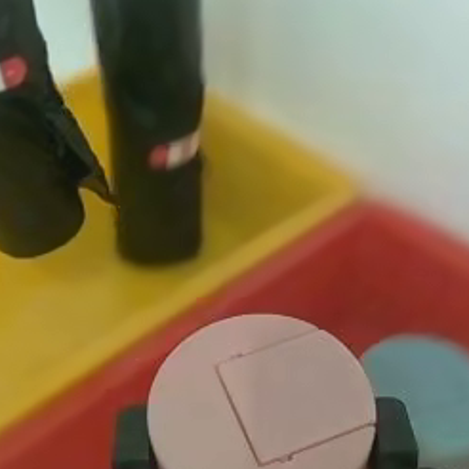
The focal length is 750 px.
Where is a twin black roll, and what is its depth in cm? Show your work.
Position in the image: (149, 94)
Edges: (106, 108), (202, 97)
Size in the image = √((202 − 106)² + (108 − 97)²) = 97 px
Actual size ≈ 4.4 cm
Distance = focal length × actual size ÷ size in the image = 750 × 4.4 ÷ 97 = 34.0 cm
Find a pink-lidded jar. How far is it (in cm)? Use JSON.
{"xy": [254, 420], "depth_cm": 15.2}
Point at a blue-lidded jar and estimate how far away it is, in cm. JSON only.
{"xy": [433, 401], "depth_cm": 24.2}
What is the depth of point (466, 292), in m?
0.319
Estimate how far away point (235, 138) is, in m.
0.393
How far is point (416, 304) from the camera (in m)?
0.340
